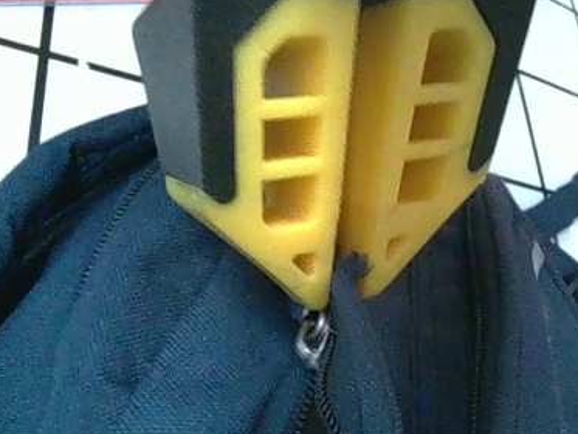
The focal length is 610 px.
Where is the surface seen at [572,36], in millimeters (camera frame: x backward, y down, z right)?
(-505, -153, 239)

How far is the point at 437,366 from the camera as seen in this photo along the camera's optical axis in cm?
14.1

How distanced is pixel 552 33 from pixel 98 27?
366 mm

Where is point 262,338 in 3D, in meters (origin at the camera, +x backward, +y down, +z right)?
(-0.128, 0.026, -0.005)

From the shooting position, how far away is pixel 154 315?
5.11 inches

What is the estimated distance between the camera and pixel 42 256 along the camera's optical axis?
16.7cm

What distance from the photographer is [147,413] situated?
0.115 meters

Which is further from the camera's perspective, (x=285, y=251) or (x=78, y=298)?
(x=78, y=298)

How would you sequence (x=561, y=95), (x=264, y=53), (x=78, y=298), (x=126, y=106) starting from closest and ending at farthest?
(x=264, y=53)
(x=78, y=298)
(x=126, y=106)
(x=561, y=95)

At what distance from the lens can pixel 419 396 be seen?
0.442ft

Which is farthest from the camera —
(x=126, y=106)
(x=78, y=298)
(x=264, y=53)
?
(x=126, y=106)

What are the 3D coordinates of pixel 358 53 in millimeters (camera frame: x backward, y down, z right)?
(-114, -30, 13)

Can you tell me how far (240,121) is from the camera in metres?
0.098

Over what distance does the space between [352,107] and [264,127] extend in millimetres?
20

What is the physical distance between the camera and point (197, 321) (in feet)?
0.415

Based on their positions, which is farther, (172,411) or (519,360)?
(519,360)

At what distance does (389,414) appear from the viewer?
0.306 feet

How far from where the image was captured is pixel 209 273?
0.135 meters

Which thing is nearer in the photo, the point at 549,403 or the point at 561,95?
the point at 549,403

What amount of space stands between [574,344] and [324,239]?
171 millimetres

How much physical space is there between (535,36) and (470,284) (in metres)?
0.378

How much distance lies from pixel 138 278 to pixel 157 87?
4.4 cm
